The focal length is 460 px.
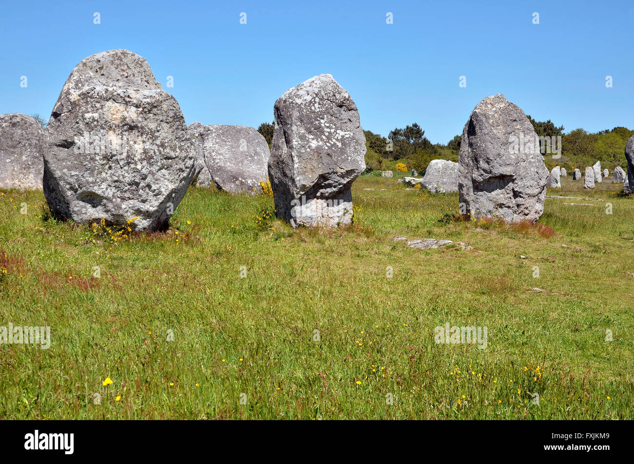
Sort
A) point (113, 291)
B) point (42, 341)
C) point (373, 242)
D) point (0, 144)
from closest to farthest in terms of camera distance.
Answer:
point (42, 341)
point (113, 291)
point (373, 242)
point (0, 144)

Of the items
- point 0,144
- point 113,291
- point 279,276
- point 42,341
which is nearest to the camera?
point 42,341

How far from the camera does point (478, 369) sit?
15.6 ft

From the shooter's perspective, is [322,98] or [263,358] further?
[322,98]

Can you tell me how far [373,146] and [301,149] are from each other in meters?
46.5

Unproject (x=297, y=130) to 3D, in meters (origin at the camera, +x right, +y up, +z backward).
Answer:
(-0.53, 2.72, -12.43)

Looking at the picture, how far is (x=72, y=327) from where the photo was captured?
5.34 meters

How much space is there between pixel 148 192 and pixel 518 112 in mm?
11055

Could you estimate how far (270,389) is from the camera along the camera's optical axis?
4129mm

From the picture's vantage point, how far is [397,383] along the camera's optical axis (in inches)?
173

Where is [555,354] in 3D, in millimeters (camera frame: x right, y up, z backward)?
(2772, -1430, -5398)

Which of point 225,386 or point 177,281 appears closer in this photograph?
point 225,386

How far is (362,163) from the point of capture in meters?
12.8

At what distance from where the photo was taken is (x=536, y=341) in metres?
5.80

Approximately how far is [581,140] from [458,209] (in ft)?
180

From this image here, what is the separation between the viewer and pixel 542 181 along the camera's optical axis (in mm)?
14258

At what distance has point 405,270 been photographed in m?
9.66

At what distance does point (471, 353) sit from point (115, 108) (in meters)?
8.71

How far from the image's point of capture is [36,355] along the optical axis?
459 centimetres

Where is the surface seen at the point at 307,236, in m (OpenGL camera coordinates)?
(-0.25, -0.12, -12.28)

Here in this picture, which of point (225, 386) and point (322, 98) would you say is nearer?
point (225, 386)

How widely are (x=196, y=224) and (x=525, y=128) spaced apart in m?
10.3
